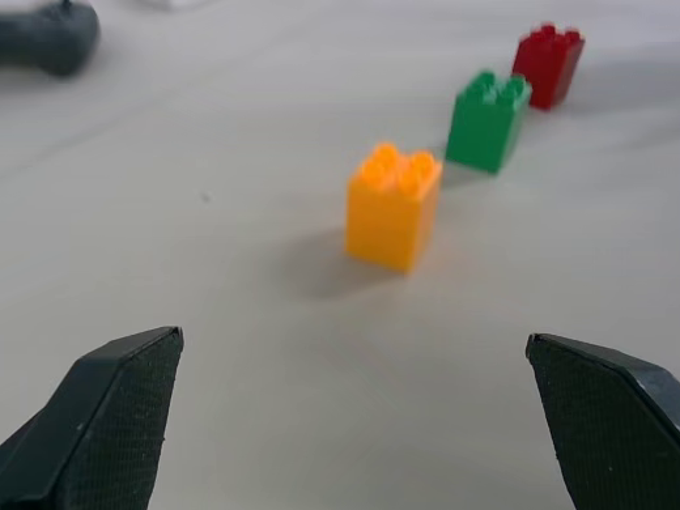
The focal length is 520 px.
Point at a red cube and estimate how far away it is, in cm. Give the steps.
Position in the image: (548, 55)
Endpoints: (517, 55), (571, 74)
Span in pixels = √((571 - 517)² + (74 - 55)²) = 57 px
Physical span ≈ 3.9 cm
Distance = focal length × physical span / span in pixels = 520 × 3.9 / 57 = 35.6 cm
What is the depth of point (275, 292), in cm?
22.2
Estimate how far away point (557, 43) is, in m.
0.322
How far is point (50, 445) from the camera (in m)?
0.061
